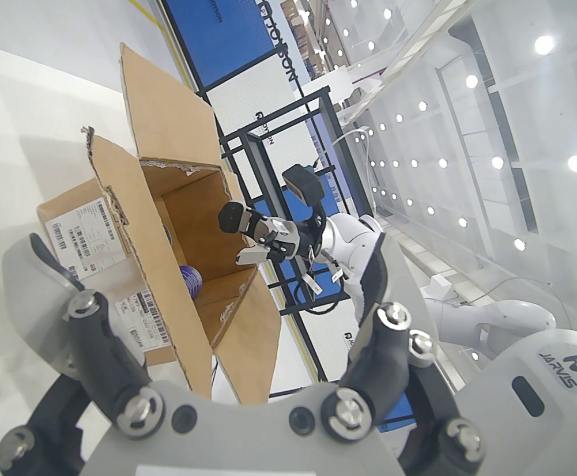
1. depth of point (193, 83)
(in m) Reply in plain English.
The depth of point (193, 83) is 3.08 metres.
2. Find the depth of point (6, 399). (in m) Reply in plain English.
Seen from the camera, point (6, 399) lies at a depth of 0.20 metres.
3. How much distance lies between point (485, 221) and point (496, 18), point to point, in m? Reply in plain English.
From point (485, 221) to point (496, 18) it is 3.12 metres.
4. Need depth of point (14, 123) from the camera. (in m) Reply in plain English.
In camera coordinates, point (14, 123) has a depth of 0.29 metres.
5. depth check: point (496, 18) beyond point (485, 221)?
no
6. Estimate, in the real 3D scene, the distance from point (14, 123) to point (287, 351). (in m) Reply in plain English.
Between point (14, 123) and point (287, 351), the distance is 3.29 metres.
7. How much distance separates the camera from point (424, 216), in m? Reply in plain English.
Point (424, 216) appears at a camera distance of 6.43 metres.
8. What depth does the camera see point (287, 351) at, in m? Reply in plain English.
The distance from the camera to point (287, 351) is 3.22 metres.
